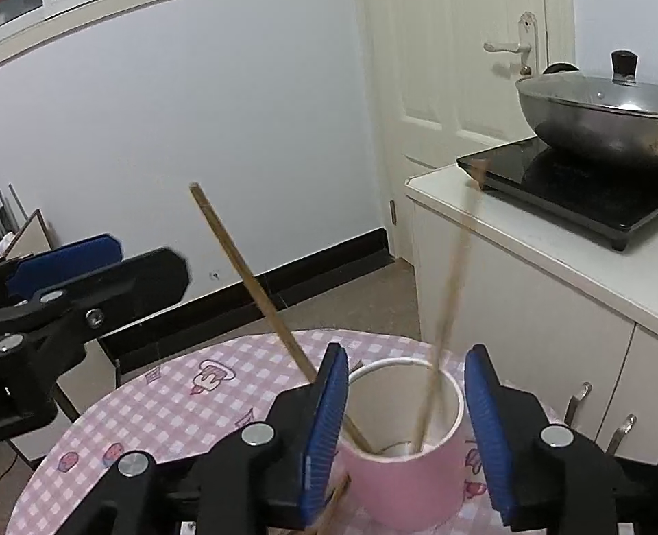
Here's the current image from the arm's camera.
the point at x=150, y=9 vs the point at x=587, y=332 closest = The point at x=587, y=332
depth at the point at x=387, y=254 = 1946 mm
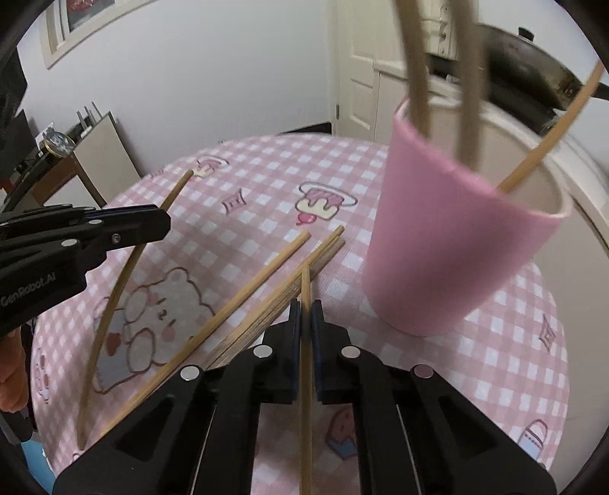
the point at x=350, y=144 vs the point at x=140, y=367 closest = The point at x=140, y=367
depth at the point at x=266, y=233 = 181 mm
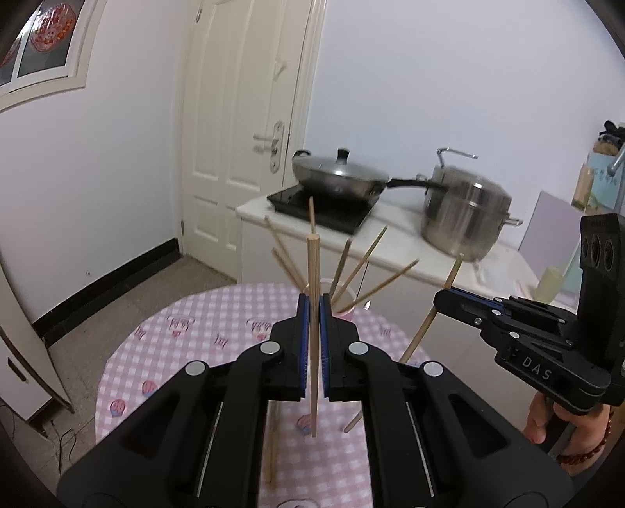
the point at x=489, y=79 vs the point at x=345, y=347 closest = The point at x=345, y=347
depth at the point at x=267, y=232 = 658 mm
